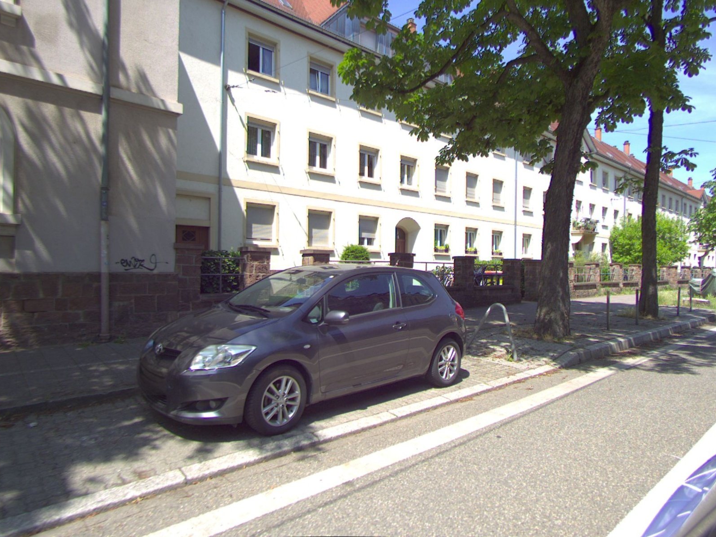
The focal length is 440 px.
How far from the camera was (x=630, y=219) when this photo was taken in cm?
3833

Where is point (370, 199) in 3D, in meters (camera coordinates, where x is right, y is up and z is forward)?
(0.54, 2.93, 19.75)

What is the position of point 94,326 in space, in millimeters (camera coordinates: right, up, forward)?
(-4331, -911, 7137)

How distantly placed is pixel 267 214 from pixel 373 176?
5.87 meters

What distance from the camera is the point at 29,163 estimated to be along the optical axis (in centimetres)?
655

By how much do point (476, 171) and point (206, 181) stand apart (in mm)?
16034

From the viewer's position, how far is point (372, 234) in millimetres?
20129

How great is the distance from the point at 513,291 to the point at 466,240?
9281mm

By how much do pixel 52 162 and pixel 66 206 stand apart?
0.67m

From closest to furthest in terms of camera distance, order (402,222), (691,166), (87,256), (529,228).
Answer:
(87,256) < (691,166) < (402,222) < (529,228)

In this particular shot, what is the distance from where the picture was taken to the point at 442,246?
23.3m

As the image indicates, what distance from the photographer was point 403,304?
5298 mm

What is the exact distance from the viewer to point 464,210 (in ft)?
80.6

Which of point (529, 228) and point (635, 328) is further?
point (529, 228)

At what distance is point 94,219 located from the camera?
23.6 feet

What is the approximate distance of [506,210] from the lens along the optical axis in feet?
90.5

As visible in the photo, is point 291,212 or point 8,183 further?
point 291,212

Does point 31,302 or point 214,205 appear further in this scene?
point 214,205

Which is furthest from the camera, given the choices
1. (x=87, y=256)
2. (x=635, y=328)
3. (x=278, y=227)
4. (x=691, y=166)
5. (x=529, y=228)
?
(x=529, y=228)

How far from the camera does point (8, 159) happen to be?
20.9 ft

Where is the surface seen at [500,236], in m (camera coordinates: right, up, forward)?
(8.69, 1.91, 27.49)

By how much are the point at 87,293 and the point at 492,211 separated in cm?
2326

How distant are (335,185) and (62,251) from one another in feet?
41.0
